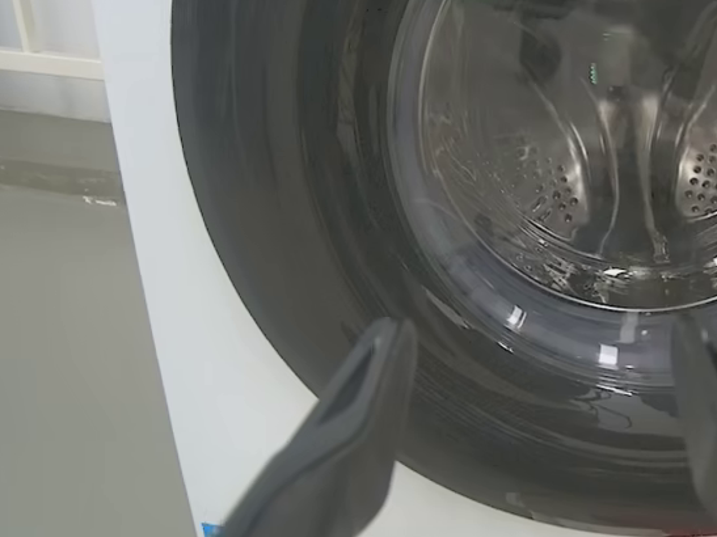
In this image, the depth of the door seen at (292, 164) is roughly 35.3 centimetres.
Measured from the camera, the point at (58, 493) is 78.6 centimetres away.
Of the point at (659, 394) and the point at (603, 9), nearest the camera position is the point at (603, 9).
Between the door seen at (292, 164) and the point at (503, 342), the distance is 16.4 centimetres.
The estimated depth of the point at (503, 342) from the camera is 39.7 centimetres.
From where the picture was taken, the point at (112, 32) is about 37.8 centimetres away.
